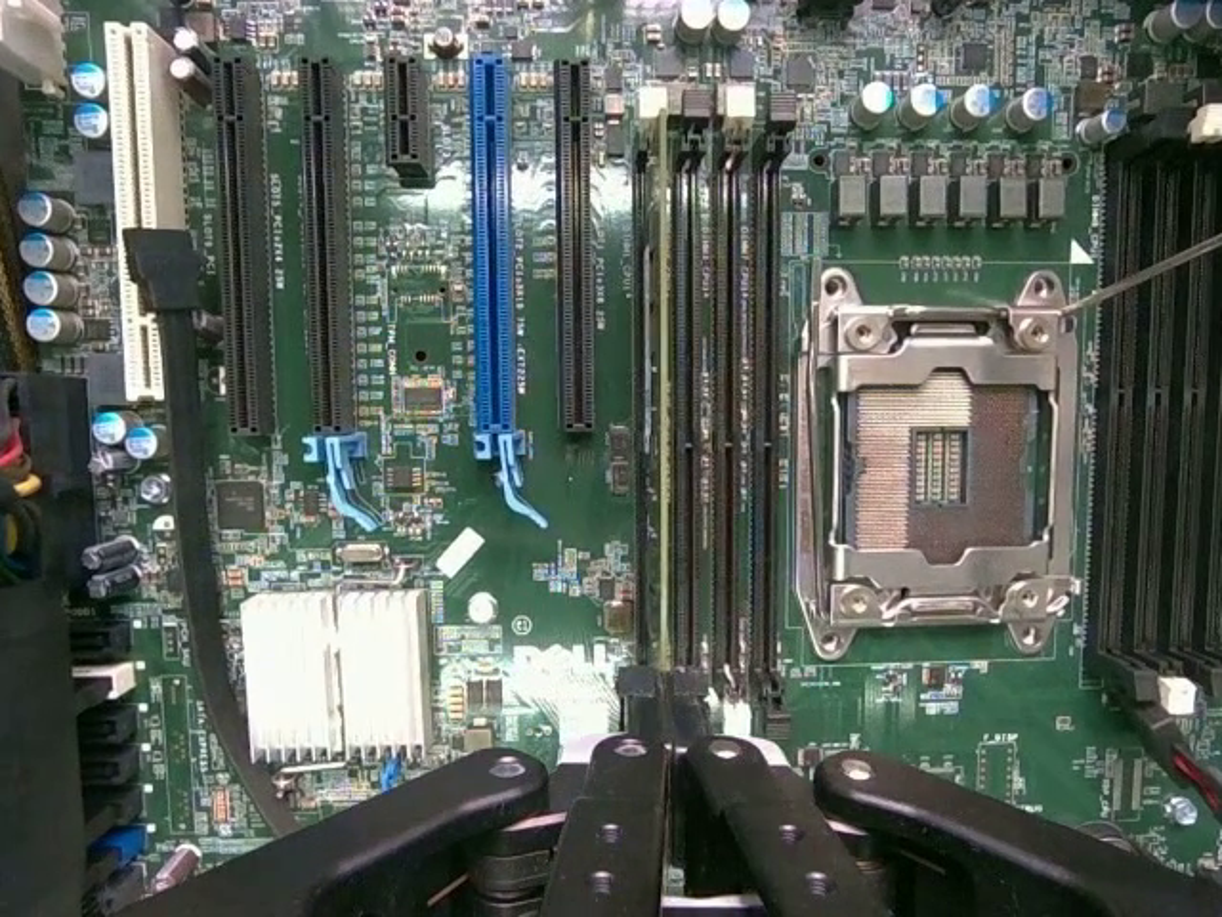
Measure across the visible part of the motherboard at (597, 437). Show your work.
Actual size ≈ 26.1 cm
Opposite edges: (92, 437), (1116, 437)
Size in pixels = 1116 - 92 = 1024 px
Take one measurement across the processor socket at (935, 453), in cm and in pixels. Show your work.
Actual size ≈ 8.3 cm
Opposite edges: (934, 622), (937, 307)
Size in pixels = sqrt((937 - 934)^2 + (622 - 307)^2) = 315 px
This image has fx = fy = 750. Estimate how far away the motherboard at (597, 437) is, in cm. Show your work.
Depth = focal length * actual size / size in pixels = 750 * 26.1 / 1024 = 19.1 cm
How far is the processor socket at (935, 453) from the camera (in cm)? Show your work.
Depth = focal length * actual size / size in pixels = 750 * 8.3 / 315 = 19.8 cm
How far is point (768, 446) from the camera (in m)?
0.195
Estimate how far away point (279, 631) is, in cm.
18.4
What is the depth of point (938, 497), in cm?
19.9
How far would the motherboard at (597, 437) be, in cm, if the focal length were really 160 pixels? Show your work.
Depth = focal length * actual size / size in pixels = 160 * 26.1 / 1024 = 4.1 cm
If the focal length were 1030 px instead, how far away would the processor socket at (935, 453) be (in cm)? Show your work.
Depth = focal length * actual size / size in pixels = 1030 * 8.3 / 315 = 27.1 cm
